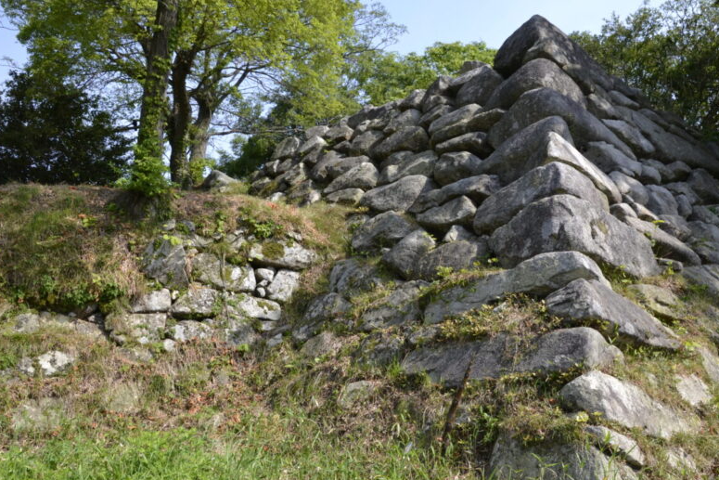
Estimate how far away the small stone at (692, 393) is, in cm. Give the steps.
Endpoints: (676, 391), (710, 391)
Physical span ≈ 28.8 cm
Apparent span = 710 - 676 = 34 px
Focal length ≈ 510 px
Depth = focal length · physical span / apparent span = 510 · 28.8 / 34 = 432.0 cm
